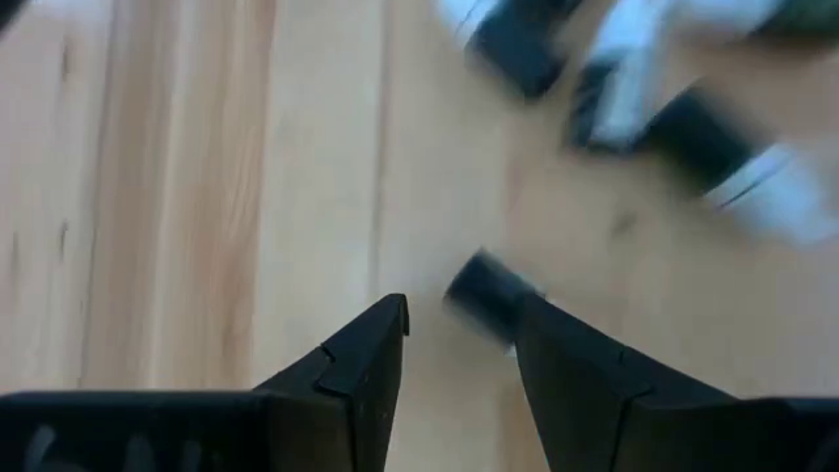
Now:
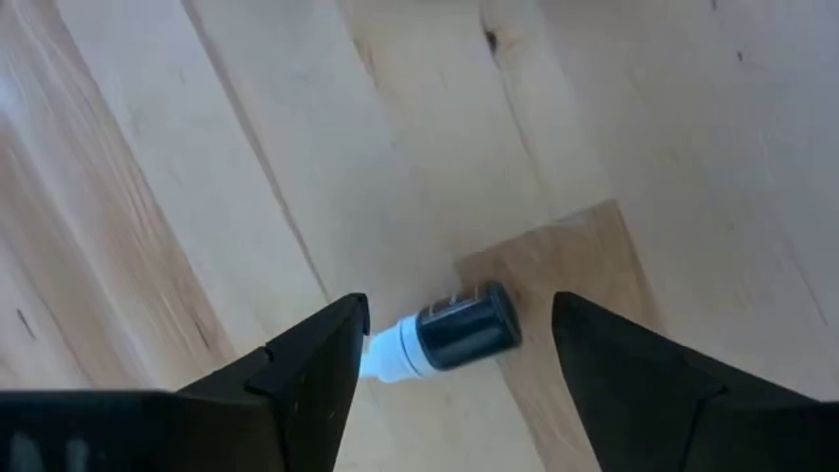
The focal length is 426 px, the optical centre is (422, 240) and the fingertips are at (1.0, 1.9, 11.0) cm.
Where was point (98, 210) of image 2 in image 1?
[201, 181]
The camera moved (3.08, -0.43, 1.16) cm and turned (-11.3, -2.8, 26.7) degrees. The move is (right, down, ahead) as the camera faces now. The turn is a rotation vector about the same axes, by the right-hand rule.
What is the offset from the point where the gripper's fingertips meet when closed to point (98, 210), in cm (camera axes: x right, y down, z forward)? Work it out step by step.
Match in image 1: (201, 181)
Lens distortion: small
Without the rotation = (201, 181) rotated by (11.3, 2.8, -26.7) degrees = (200, 201)
Parallax in x = 200 - 98 = 102 px
Pixels from centre = 200 - 422 = -222 px
Depth = (focal length * move right - pixels from centre * move ahead) / parallax = (426 * 3.08 - (-222) * 1.16) / 102 = (1312.08 - (-257.52)) / 102 = 1569.6 / 102 = 15.4 cm
Right of the camera ≈ -11.9 cm
Down from the camera ≈ -1.1 cm
Offset = (right, down, depth) - fingertips = (-11.9, -1.1, 15.4) - (1.0, 1.9, 11.0) = (-12.9, -3.0, 4.4) cm
If I closed now, would that point be between the fingertips? no
